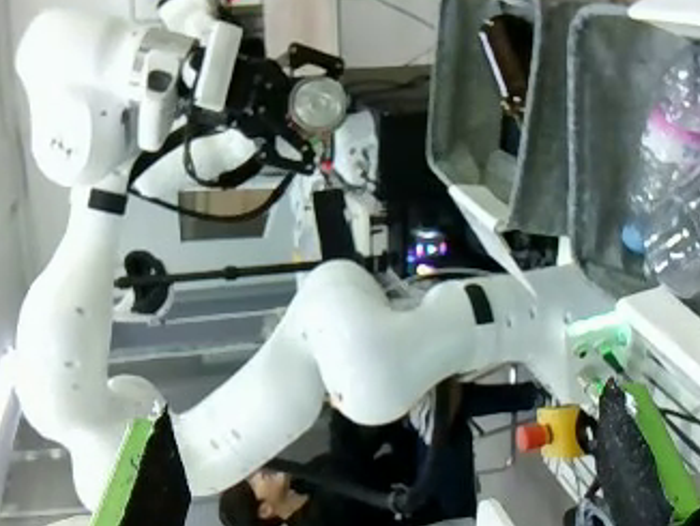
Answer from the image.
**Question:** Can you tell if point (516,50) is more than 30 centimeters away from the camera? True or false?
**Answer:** True

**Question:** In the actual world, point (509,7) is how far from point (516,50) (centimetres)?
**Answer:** 6.2

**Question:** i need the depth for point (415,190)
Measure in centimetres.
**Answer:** 187.6

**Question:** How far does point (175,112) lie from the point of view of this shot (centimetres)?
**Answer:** 72.8

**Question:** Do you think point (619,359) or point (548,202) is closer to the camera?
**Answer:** point (548,202)

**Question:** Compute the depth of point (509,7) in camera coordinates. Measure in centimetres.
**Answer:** 75.7

